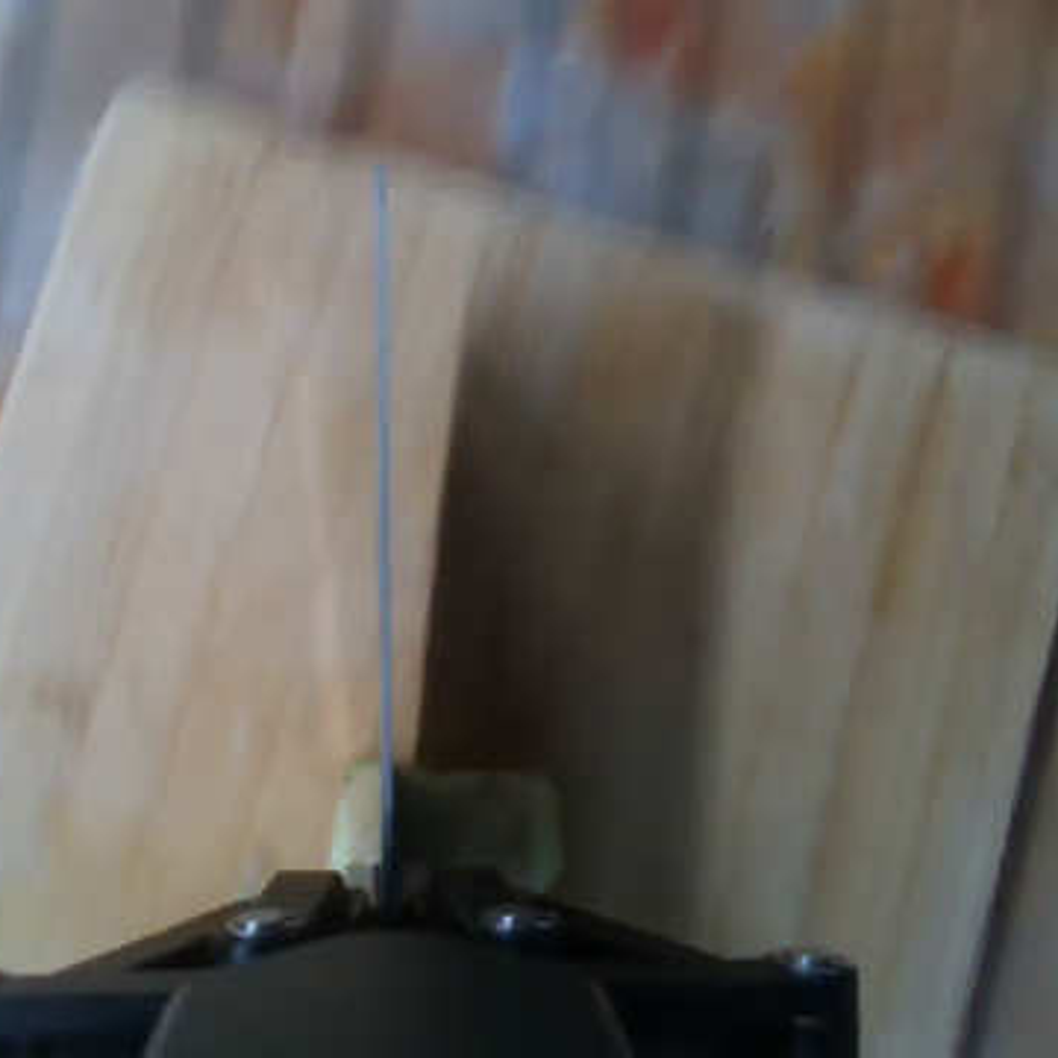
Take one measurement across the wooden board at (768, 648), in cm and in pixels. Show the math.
True size ≈ 13.3 cm
Edges: (442, 573), (1032, 710)
Apparent size = √((1032 - 442)² + (710 - 573)²) = 606 px
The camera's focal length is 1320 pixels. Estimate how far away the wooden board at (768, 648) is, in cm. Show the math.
Depth = focal length · true size / apparent size = 1320 · 13.3 / 606 = 29.0 cm
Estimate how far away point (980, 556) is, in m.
0.296
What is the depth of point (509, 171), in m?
0.318
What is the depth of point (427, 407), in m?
0.295
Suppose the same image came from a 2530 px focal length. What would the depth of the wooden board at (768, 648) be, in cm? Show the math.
Depth = focal length · true size / apparent size = 2530 · 13.3 / 606 = 55.5 cm
